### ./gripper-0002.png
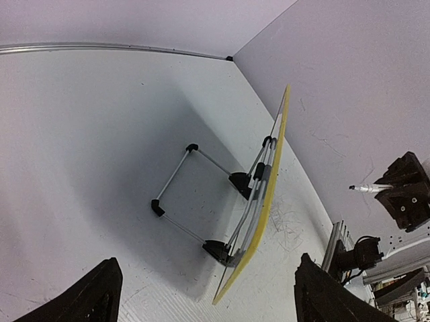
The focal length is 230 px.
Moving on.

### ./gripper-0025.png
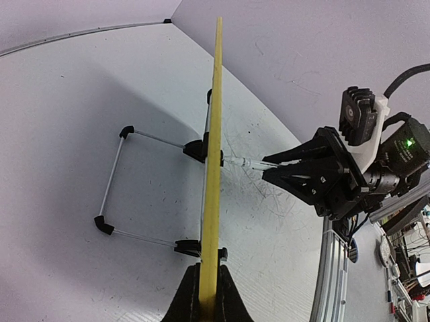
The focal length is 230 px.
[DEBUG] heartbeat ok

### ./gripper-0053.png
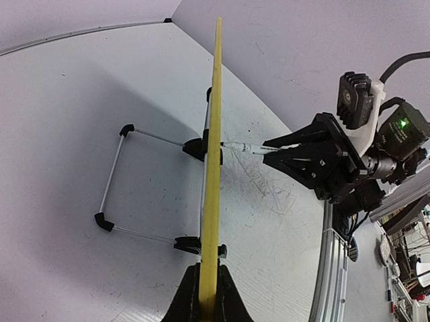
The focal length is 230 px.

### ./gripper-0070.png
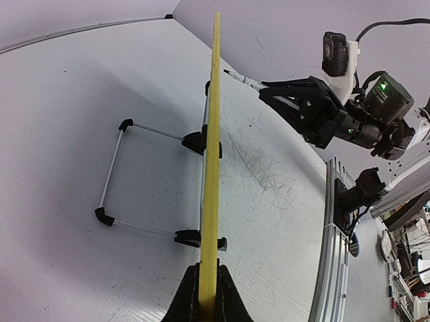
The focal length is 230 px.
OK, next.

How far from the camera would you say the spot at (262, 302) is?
288 mm
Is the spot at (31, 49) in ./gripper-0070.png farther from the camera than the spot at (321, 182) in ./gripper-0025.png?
Yes
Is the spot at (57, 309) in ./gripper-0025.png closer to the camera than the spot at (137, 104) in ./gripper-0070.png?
Yes
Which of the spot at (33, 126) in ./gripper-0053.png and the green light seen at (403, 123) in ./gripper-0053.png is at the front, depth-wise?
The green light seen at (403, 123) in ./gripper-0053.png
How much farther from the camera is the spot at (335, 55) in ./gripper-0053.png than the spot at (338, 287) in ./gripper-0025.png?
151 mm
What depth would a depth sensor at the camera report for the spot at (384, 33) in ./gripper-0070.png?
437 mm
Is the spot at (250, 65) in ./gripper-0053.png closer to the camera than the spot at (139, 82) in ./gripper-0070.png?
No
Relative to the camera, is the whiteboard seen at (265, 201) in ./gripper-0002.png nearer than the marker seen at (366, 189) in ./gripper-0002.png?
Yes
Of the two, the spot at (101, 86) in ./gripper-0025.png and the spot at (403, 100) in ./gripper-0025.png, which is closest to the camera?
The spot at (101, 86) in ./gripper-0025.png
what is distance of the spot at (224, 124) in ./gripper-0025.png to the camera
489 mm
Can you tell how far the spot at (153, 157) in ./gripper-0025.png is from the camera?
332 mm
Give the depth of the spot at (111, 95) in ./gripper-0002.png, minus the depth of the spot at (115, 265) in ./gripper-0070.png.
137 mm
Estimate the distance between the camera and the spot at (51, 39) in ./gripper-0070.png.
327 mm
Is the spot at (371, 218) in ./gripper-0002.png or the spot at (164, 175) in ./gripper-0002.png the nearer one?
The spot at (164, 175) in ./gripper-0002.png
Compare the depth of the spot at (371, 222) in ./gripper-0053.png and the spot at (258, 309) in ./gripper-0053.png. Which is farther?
The spot at (371, 222) in ./gripper-0053.png
